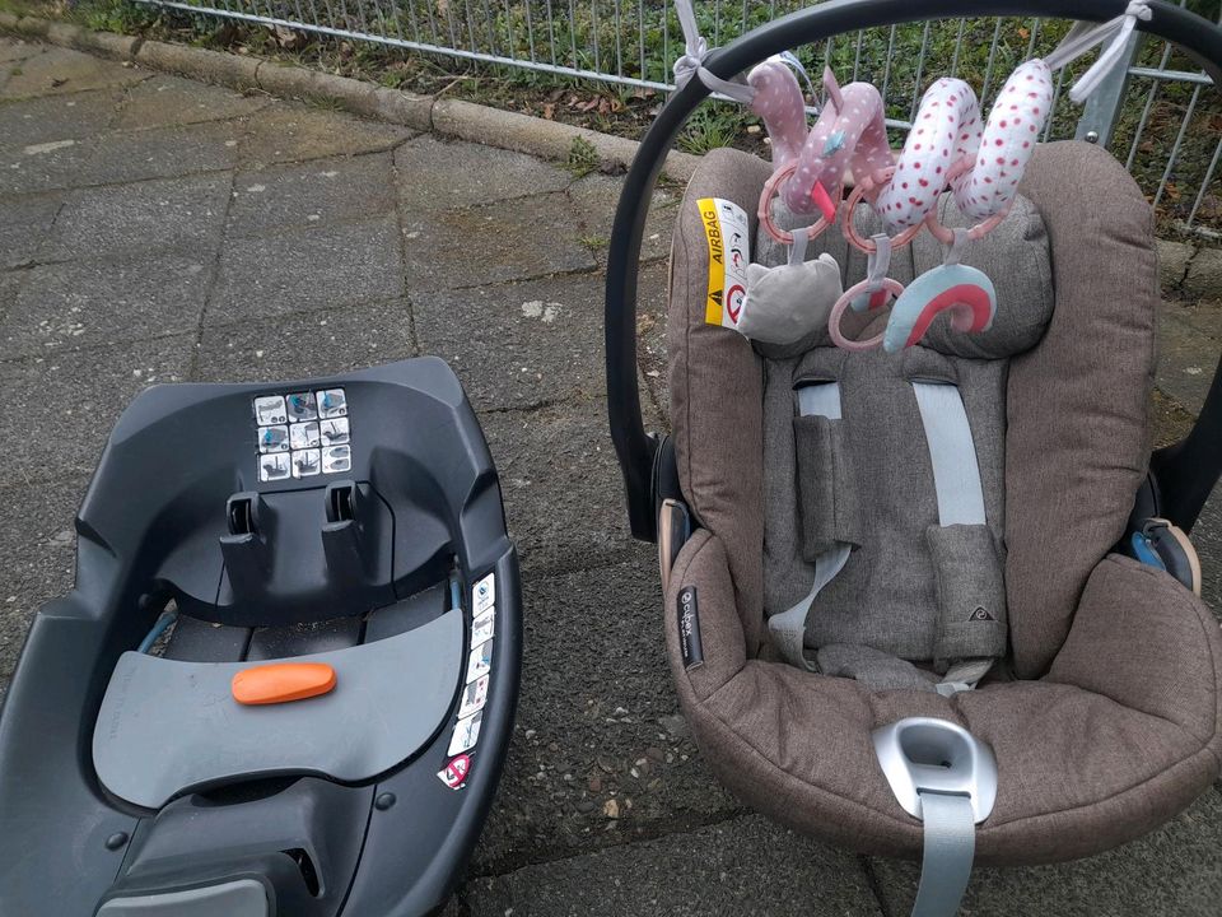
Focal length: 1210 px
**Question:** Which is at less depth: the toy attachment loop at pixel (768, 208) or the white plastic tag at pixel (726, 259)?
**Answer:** The toy attachment loop.

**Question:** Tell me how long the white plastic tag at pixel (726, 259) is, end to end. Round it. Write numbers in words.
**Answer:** Ten centimetres.

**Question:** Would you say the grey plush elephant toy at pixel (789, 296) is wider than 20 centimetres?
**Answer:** No.

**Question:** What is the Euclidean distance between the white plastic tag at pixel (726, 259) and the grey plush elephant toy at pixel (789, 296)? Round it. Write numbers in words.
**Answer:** Ten centimetres.

